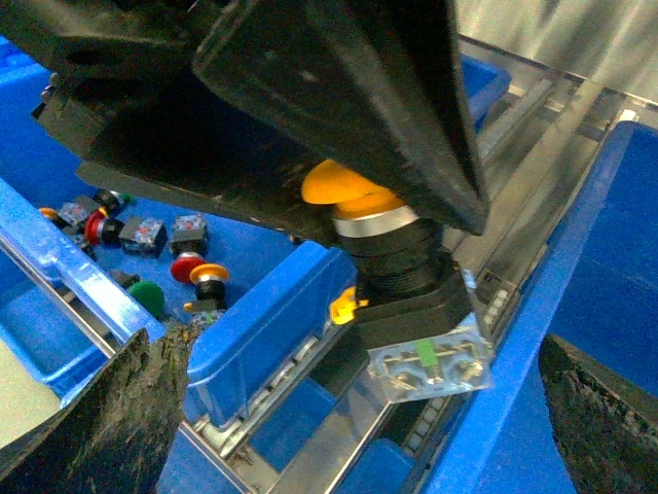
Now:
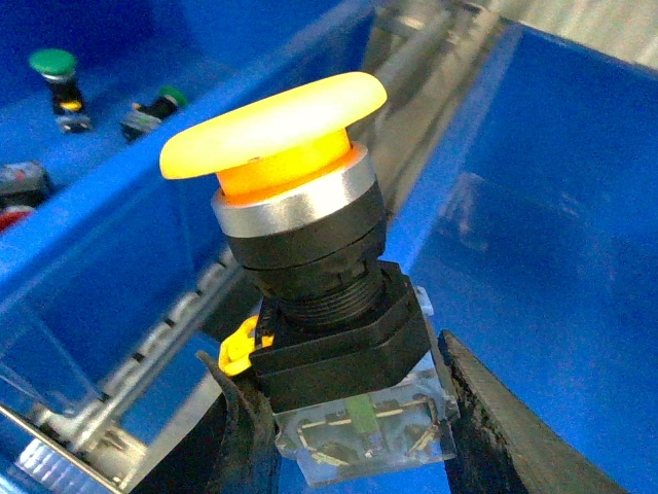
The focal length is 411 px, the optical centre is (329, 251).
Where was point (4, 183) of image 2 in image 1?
[178, 232]
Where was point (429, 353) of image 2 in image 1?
on the gripper
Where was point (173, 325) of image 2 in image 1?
[297, 364]
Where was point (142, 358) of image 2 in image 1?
[272, 390]
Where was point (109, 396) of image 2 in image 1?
[245, 419]
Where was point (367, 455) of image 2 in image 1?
moved
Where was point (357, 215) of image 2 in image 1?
moved
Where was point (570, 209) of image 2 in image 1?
out of view
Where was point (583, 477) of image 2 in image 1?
on the gripper
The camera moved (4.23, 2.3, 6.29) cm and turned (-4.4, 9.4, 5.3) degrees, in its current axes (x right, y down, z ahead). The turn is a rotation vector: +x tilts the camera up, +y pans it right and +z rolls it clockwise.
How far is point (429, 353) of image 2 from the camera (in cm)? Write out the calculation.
In image 1: it moves with the camera, so can't triangulate
Depth by eye ≈ 8.3 cm
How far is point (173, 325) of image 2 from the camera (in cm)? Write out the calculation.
In image 1: (297, 364)
Lens distortion: small
Without the rotation = (297, 364) rotated by (4.4, -9.4, -5.3) degrees = (238, 339)
Disparity in x = 238 - 173 = 65 px
Pixels from centre = 238 - 329 = -91 px
Depth = (focal length × move right - pixels from centre × move ahead) / disparity = (411 × 4.23 - (-91) × 6.29) / 65 = (1738.53 - (-572.39)) / 65 = 2310.92 / 65 = 35.6 cm
